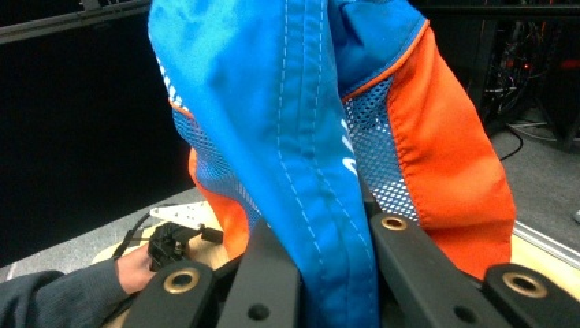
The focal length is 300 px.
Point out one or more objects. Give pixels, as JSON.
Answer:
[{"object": "cap", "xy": [328, 137]}]

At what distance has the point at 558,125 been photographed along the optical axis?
4.880ft

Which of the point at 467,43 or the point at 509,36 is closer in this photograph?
the point at 467,43

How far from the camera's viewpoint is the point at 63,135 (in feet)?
3.54

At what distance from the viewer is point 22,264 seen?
1.27m

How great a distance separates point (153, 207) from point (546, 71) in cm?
222.6

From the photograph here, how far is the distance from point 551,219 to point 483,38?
0.81 m

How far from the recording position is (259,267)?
0.206 ft

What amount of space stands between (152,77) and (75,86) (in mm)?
250

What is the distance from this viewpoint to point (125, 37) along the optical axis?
1.01 metres

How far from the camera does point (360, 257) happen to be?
6.8 cm

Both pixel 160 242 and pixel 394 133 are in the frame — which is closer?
pixel 394 133

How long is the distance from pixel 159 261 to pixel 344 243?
426mm

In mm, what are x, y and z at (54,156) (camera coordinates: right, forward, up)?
(-872, 1092, 26)

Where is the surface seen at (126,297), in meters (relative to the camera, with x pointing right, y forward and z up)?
(-0.240, 0.435, -0.197)

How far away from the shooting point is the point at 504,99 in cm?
166.1

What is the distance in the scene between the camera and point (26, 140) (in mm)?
1017

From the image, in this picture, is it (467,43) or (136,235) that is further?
(467,43)
